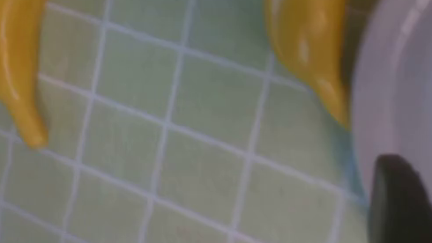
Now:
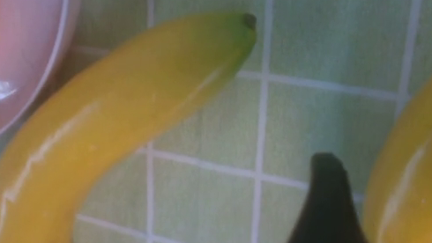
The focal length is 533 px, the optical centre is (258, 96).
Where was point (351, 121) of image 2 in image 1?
out of view
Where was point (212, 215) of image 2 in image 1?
[156, 3]
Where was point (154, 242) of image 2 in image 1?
[106, 28]
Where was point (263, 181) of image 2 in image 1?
out of view
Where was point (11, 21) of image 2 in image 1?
out of view
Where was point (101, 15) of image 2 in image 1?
out of view
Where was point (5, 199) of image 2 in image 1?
out of view
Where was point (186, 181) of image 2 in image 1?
out of view
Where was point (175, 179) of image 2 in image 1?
out of view
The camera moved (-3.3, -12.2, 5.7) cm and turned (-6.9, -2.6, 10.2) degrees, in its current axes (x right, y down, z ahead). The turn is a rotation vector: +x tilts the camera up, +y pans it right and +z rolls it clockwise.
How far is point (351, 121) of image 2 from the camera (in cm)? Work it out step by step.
In image 1: out of view, so can't triangulate
Depth by eye ≈ 18.7 cm
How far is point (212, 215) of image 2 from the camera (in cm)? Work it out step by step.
In image 1: (156, 3)
Lens distortion: small
With the camera's turn undone = (156, 3) rotated by (6.9, 2.6, -10.2) degrees = (158, -45)
Parallax in y = -45 − 215 = -260 px
Pixels from centre = -45 − 96 = -141 px
Depth = (focal length × move down − pixels from centre × move ahead) ÷ parallax = (533 × (-12.2) − (-141) × 5.7) ÷ (-260) = (-6502.6 − (-803.7)) ÷ (-260) = -5698.9 ÷ (-260) = 21.9 cm
